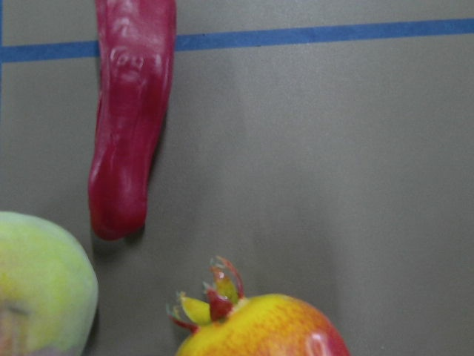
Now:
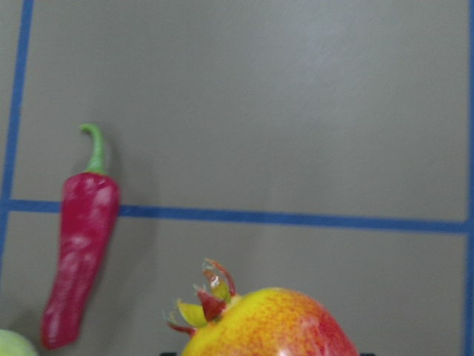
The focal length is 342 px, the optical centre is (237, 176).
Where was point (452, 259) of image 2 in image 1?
out of view
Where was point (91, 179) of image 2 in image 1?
out of view
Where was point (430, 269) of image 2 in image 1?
out of view
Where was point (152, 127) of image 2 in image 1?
out of view
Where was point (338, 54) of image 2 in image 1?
out of view
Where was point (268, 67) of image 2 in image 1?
out of view
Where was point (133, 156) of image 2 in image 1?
out of view
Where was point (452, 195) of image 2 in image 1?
out of view
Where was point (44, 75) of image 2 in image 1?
out of view
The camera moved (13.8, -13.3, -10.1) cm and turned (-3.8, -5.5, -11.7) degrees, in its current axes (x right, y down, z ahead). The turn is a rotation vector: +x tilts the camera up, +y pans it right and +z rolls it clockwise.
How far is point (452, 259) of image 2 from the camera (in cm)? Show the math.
Same point in image 1: out of view, so can't triangulate
Depth: about 28.3 cm
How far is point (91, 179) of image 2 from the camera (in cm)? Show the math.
Same point in image 1: out of view, so can't triangulate
Depth: about 29.0 cm
